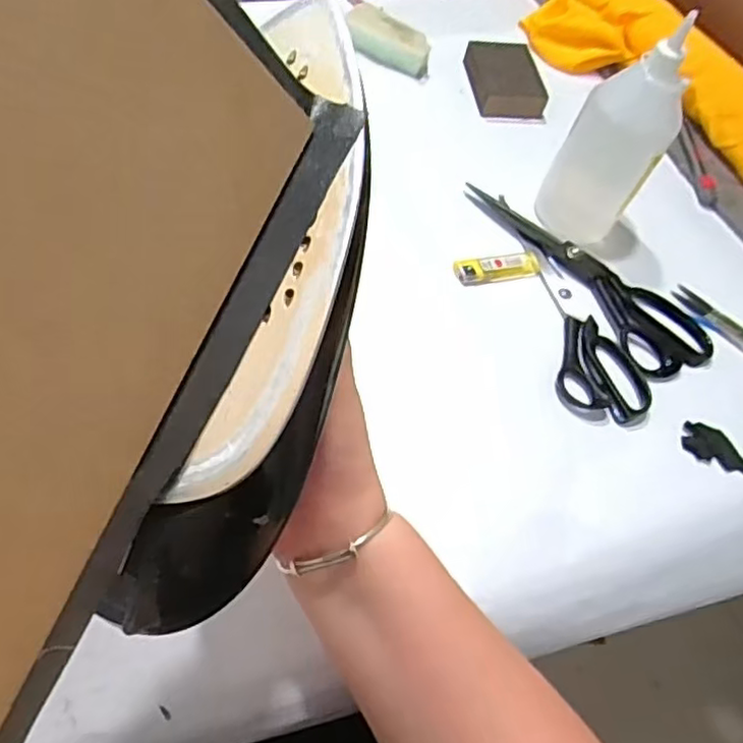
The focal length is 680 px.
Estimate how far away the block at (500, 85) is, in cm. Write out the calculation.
Edge pixels: (468, 80), (542, 80)
Actual size ~ 8.1 cm
Apparent size = 542 - 468 = 74 px
Depth = focal length * actual size / apparent size = 680 * 8.1 / 74 = 74.4 cm
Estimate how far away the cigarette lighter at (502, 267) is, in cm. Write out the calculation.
Edge pixels: (454, 274), (539, 264)
Actual size ~ 7.5 cm
Apparent size = sqrt((539 - 454)**2 + (274 - 264)**2) = 86 px
Depth = focal length * actual size / apparent size = 680 * 7.5 / 86 = 59.3 cm
